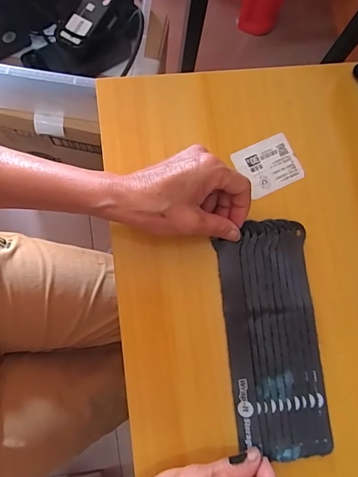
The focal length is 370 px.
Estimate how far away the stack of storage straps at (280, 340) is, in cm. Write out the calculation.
Edge pixels: (257, 221), (288, 462)
Physical size ≈ 21.2 cm
Size in the image = √((288 − 257)² + (462 − 221)²) = 243 px
Depth = focal length × physical size ÷ size in the image = 370 × 21.2 ÷ 243 = 32.3 cm
